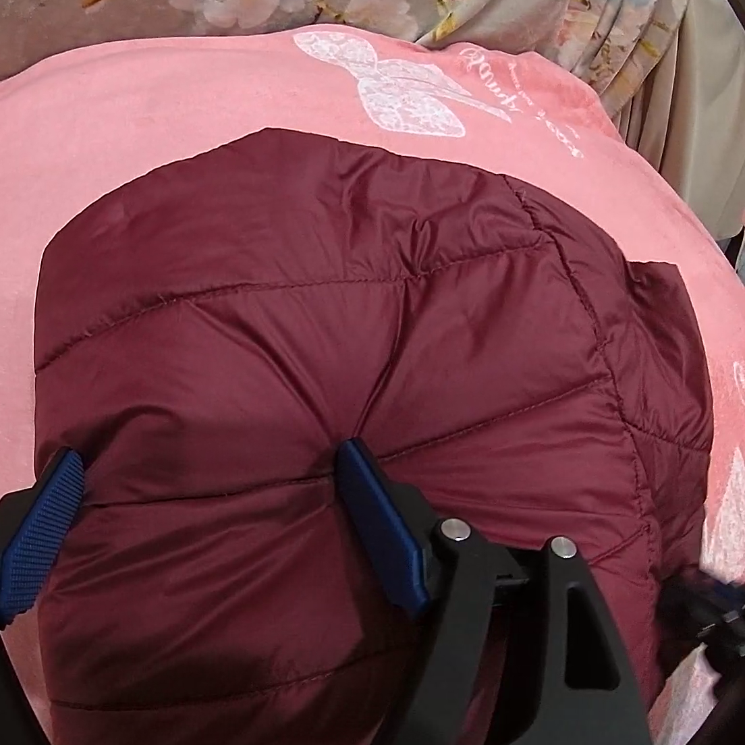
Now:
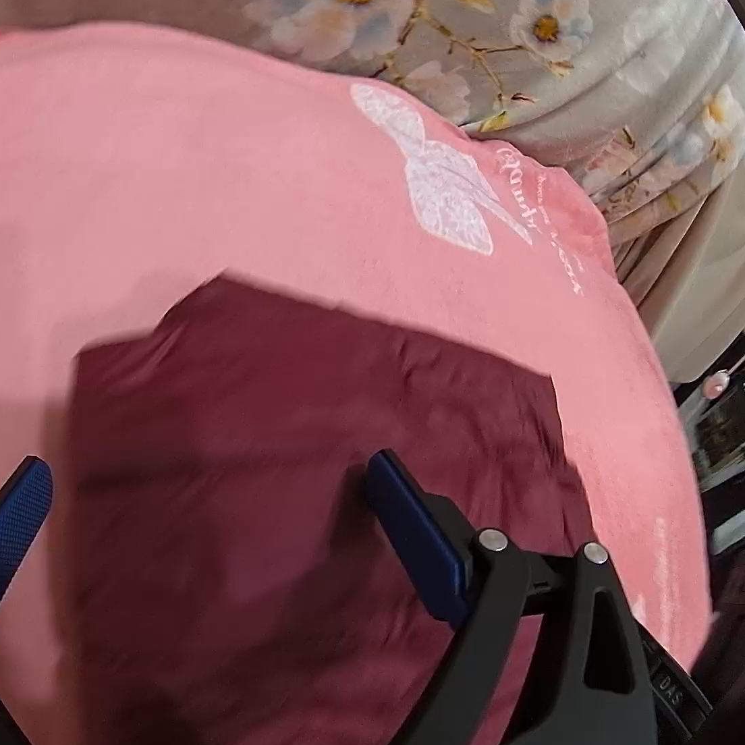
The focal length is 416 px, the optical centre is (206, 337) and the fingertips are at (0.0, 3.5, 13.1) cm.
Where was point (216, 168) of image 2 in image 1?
[166, 133]
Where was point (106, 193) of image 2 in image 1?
[74, 180]
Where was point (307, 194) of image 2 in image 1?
[252, 129]
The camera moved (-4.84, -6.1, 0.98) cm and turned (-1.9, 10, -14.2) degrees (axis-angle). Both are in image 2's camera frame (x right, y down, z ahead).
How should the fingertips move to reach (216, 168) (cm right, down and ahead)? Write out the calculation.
Same point in image 1: (166, 133)
Lens distortion: too large to triangulate
Depth ~ 28.6 cm
Right of the camera ~ 0.7 cm
Down from the camera ~ -12.4 cm
Offset = (right, down, depth) - fingertips = (0.7, -12.4, 28.6) - (0.0, 3.5, 13.1) = (0.7, -15.9, 15.5) cm
If I closed now, would that point be between the fingertips? no
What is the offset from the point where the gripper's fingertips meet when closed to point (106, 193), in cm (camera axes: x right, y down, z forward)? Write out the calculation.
Same point in image 1: (74, 180)
Lens distortion: too large to triangulate
Depth ~ 25.6 cm
Right of the camera ~ -6.5 cm
Down from the camera ~ -9.5 cm
Offset = (right, down, depth) - fingertips = (-6.5, -9.5, 25.6) - (0.0, 3.5, 13.1) = (-6.5, -13.0, 12.5) cm
If I closed now, would that point be between the fingertips? no
